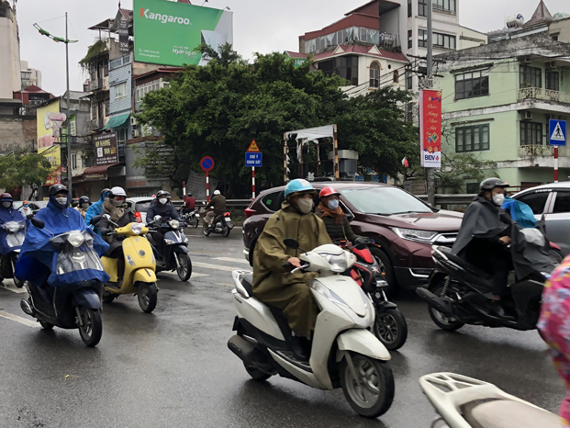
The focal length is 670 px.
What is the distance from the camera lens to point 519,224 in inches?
315

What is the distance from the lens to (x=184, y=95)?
31966 millimetres

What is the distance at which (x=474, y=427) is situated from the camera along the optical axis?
88.8 inches

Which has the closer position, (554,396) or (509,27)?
(554,396)

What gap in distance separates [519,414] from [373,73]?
47.6 m

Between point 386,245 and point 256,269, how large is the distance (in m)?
4.18

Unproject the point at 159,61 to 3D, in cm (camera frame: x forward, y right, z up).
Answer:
(4688, -884, 1068)

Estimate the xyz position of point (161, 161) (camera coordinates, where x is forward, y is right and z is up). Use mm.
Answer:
(39736, -7386, 3144)

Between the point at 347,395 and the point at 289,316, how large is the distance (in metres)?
0.67

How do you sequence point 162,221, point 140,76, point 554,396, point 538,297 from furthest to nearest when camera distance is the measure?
1. point 140,76
2. point 162,221
3. point 538,297
4. point 554,396

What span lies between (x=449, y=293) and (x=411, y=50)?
158ft

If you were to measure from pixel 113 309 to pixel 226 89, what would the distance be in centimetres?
2343

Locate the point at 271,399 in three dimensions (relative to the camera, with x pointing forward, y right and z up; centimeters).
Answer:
(486, -10, -135)

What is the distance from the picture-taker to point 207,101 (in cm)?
3178

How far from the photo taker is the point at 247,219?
1156 cm

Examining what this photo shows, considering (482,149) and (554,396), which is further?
(482,149)

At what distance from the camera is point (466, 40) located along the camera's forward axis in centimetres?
5698

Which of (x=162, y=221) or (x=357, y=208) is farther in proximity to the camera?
(x=162, y=221)

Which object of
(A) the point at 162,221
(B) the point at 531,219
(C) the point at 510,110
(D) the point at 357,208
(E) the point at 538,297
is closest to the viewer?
(E) the point at 538,297

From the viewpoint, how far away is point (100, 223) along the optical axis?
9.85 metres

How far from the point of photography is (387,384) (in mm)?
4138

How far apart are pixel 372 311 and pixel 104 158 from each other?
149 ft

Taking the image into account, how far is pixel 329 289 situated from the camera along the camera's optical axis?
4480 mm
